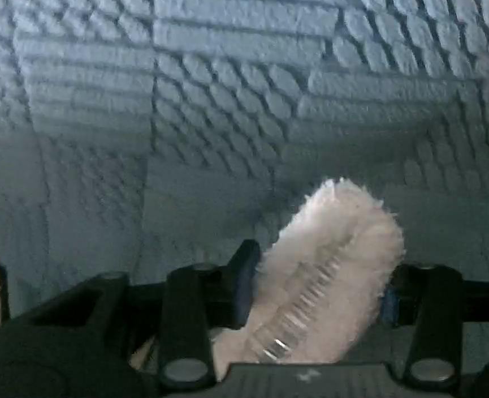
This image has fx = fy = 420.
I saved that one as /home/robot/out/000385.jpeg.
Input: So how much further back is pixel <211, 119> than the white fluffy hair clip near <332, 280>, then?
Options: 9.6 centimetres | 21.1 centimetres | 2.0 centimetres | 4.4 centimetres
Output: 4.4 centimetres
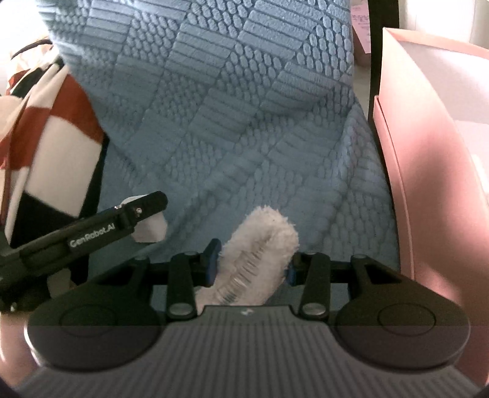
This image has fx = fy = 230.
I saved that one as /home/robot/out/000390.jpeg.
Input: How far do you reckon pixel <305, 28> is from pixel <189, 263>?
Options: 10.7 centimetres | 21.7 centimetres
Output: 21.7 centimetres
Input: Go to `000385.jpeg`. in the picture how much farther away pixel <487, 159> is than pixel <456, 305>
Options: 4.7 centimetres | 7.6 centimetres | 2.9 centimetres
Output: 7.6 centimetres
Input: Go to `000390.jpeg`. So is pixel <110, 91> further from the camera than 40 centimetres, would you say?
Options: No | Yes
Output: No
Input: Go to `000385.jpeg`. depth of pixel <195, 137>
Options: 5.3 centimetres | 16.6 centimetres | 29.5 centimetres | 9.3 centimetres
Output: 16.6 centimetres
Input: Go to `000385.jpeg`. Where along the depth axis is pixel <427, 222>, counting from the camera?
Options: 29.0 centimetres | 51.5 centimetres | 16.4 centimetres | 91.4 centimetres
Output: 16.4 centimetres
